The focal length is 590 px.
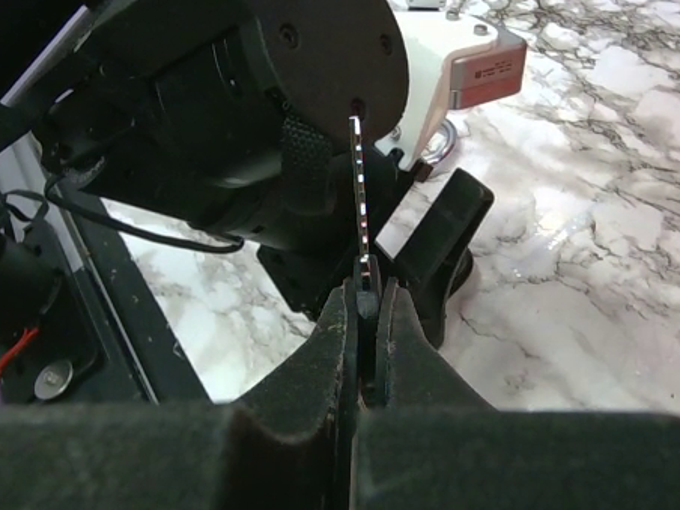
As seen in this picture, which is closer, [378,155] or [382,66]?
[382,66]

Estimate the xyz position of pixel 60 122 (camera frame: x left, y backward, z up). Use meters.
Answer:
(0.088, -0.194, 0.042)

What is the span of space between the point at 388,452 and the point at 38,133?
19.6 cm

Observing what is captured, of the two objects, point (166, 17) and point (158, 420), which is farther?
point (166, 17)

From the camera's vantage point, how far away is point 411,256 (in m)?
0.259

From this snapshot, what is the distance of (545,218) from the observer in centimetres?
35.6

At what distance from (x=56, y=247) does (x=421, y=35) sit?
0.409 metres

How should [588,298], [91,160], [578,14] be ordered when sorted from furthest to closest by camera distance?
1. [578,14]
2. [588,298]
3. [91,160]

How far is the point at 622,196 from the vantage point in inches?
13.51

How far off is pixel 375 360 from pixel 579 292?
25.6 cm

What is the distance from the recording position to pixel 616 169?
0.356 meters

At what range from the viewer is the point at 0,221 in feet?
1.401

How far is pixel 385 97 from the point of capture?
0.168 m

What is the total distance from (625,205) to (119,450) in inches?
14.11

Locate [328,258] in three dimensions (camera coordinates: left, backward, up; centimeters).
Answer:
(0.4, -26.3, -0.1)

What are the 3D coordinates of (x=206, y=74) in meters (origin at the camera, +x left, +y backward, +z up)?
(0.035, -0.157, 0.048)

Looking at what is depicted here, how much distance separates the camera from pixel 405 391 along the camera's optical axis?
0.084m

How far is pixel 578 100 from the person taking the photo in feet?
1.309

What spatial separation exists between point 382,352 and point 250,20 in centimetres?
8.6

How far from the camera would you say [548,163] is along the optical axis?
379 millimetres

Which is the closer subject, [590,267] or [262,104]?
[262,104]

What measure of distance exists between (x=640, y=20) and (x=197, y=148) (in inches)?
15.40

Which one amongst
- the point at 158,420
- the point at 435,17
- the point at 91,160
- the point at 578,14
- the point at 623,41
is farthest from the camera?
the point at 578,14
